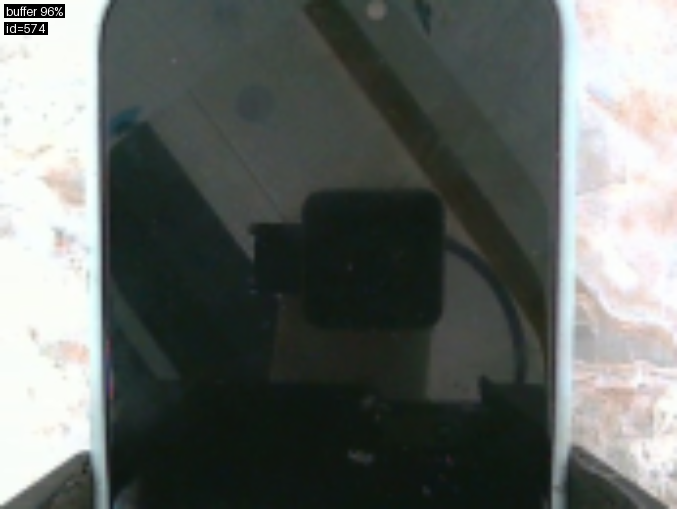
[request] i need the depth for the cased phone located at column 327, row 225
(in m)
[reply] 0.086 m
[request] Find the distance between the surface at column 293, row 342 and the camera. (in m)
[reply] 0.086 m
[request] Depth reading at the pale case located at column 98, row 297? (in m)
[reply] 0.087 m
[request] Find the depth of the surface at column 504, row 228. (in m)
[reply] 0.087 m
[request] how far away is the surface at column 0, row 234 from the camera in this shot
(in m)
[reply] 0.096 m
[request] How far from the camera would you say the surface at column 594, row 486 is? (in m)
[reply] 0.078 m
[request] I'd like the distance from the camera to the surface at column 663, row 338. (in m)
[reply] 0.098 m
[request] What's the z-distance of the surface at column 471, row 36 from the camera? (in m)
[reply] 0.087 m
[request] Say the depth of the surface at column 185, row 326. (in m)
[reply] 0.086 m
